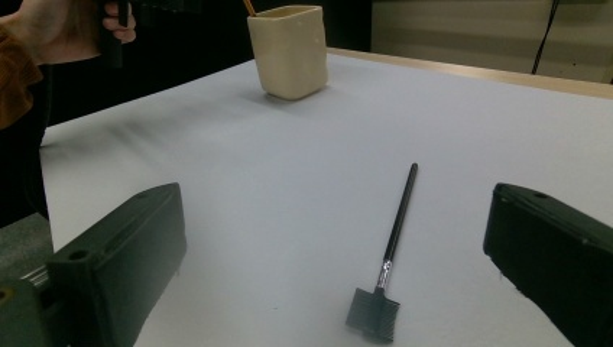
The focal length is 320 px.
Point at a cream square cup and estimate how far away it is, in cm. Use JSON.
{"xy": [286, 28], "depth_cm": 38.4}
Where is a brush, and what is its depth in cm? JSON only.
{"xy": [370, 317], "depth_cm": 17.2}
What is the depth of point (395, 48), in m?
1.606
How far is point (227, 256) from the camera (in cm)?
22.5
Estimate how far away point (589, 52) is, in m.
1.125
